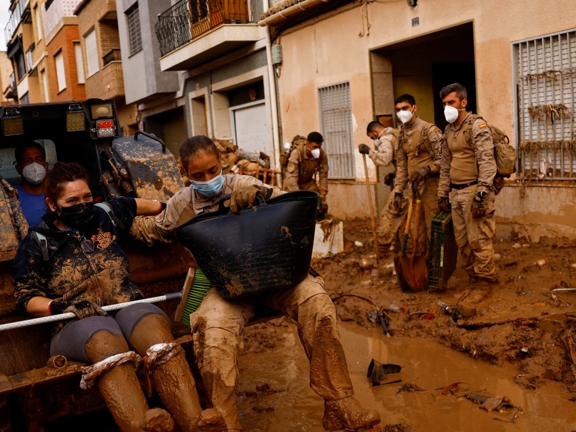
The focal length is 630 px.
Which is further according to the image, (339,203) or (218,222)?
(339,203)

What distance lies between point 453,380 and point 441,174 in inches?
102

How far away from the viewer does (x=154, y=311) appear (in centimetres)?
315

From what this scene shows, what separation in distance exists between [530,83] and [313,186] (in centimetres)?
353

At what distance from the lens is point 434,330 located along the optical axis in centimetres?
546

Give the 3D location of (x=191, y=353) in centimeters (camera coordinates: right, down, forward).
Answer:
(-55, 79, 353)

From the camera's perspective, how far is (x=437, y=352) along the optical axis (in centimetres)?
504

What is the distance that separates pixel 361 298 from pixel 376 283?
0.65 metres

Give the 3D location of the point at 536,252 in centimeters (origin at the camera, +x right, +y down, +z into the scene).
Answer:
(287, 43, 731)

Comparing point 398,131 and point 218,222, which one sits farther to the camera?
point 398,131

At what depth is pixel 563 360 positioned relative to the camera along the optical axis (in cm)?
435

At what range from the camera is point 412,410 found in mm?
3984

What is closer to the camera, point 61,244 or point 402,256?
point 61,244

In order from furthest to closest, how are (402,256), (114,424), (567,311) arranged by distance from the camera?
(402,256), (567,311), (114,424)

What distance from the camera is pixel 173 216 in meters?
3.54

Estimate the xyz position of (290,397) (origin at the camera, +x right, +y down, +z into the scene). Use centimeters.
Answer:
(2, 128, 438)

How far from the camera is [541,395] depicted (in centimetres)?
405

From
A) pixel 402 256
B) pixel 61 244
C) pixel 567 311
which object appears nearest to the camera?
pixel 61 244

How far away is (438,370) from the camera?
15.3 feet

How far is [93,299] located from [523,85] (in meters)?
6.44

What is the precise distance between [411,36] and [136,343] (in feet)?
25.5

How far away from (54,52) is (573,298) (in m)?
26.3

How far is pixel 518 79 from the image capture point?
801 cm
